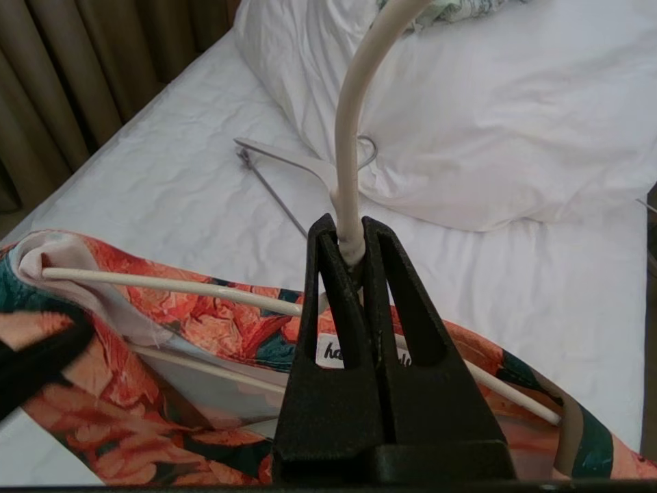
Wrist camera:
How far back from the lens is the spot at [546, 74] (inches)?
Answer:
31.7 in
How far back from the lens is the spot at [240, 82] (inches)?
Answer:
45.2 in
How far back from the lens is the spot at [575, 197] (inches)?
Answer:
35.0 in
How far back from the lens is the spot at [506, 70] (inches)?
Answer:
31.4 in
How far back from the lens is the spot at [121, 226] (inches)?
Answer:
34.5 in
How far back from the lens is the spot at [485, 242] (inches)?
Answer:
36.4 in
